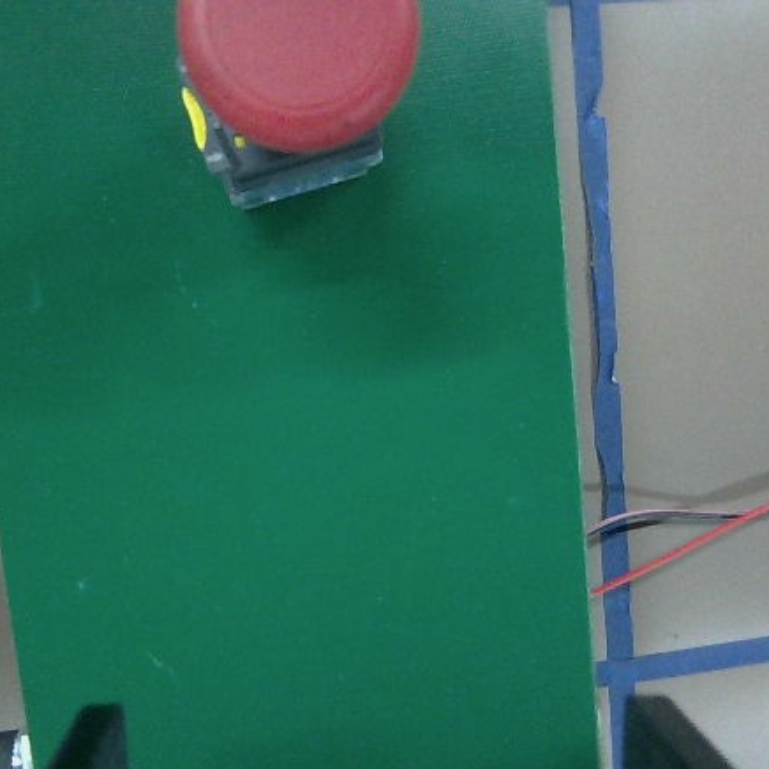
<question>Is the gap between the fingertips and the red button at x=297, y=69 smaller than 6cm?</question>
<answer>Nope.</answer>
